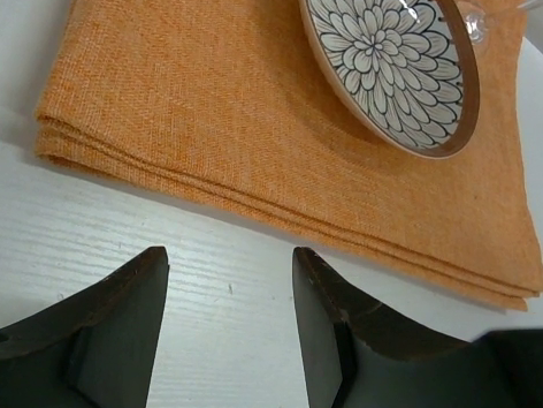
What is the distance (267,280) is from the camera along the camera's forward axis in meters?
0.265

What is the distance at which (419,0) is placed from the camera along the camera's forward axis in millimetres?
401

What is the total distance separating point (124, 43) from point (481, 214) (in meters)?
0.329

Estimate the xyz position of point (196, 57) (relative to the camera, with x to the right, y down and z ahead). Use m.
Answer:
(-0.043, -0.084, 0.257)

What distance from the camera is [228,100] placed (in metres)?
0.263

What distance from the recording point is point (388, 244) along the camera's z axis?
0.312 metres

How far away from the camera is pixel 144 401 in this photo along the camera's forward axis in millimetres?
117

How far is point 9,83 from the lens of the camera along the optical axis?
0.662 ft

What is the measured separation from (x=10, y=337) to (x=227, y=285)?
0.175 metres

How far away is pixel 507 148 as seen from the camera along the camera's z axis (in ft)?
1.530

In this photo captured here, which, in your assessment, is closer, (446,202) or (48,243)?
(48,243)

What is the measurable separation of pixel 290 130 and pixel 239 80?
4.5 centimetres

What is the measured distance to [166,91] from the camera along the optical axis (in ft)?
0.775

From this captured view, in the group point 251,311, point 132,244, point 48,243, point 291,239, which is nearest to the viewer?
point 48,243

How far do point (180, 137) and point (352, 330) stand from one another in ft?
0.560

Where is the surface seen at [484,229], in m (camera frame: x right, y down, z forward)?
(0.186, 0.023, 0.398)

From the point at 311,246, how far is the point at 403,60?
195mm

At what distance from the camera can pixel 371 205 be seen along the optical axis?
31.0cm

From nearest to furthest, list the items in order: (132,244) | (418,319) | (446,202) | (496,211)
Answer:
(132,244) → (418,319) → (446,202) → (496,211)

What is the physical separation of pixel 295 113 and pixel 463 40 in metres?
0.205

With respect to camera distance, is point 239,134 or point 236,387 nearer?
point 236,387

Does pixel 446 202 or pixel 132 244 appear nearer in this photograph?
pixel 132 244

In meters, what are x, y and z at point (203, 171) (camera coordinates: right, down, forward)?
(-0.035, -0.017, 0.228)
